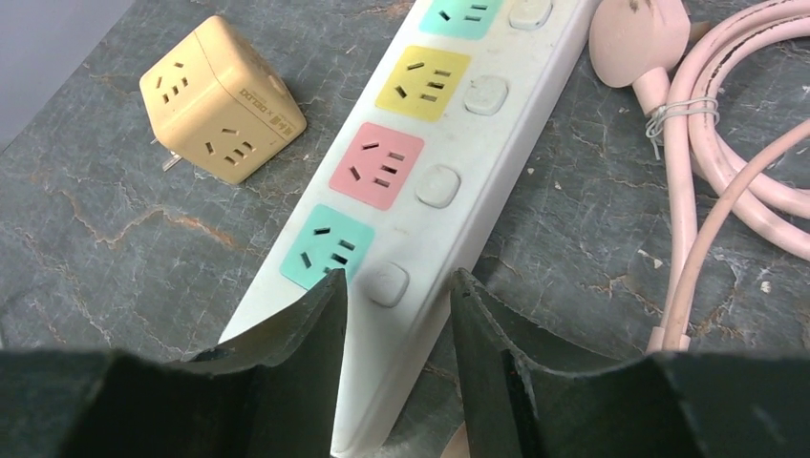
**I need to center on the round plug. Shift left or right?**
Right.

**If the hand keeps moving straight where it points, how far until the fingertips are level with the round plug?**
69 mm.

**Give the depth of the beige cube adapter relative to the camera.**
200 mm.

**How far is the white power strip from where the fingertips are?**
29 mm.

